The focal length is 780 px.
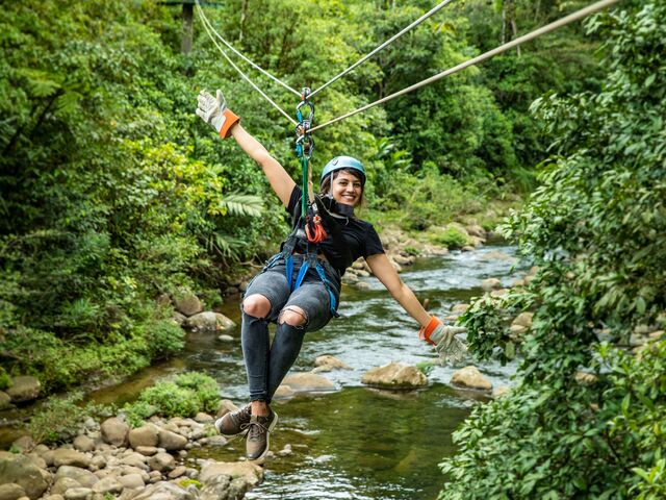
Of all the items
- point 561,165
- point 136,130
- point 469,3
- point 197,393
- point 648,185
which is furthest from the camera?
point 469,3

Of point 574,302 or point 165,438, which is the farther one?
point 165,438

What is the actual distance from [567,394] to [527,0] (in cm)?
3271

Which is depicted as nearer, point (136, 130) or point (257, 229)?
point (136, 130)

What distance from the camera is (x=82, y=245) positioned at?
1022 cm

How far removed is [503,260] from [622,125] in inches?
620

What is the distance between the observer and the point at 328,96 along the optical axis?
64.1ft

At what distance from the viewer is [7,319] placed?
861 cm

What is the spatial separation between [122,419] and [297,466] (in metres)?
2.20

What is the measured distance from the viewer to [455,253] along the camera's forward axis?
72.5ft

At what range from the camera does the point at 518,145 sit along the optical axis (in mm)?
34781

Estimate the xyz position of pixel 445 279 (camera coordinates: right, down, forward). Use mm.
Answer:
(2554, 671, 17703)

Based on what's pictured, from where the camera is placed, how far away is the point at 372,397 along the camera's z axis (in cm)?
1042

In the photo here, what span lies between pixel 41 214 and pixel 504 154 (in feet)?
85.9

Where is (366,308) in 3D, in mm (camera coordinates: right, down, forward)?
(646, 1123, 14945)

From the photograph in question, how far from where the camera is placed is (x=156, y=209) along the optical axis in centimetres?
1230

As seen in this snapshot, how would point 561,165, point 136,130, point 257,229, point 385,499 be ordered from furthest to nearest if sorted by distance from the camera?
point 257,229, point 136,130, point 385,499, point 561,165

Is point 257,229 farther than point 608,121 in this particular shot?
Yes

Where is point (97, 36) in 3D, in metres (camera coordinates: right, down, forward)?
(-3.96, -3.58, 13.16)

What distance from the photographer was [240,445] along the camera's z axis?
9.05m

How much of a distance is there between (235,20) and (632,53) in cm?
1674

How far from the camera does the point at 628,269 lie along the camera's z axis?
4.21m

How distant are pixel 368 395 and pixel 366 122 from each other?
1188 centimetres
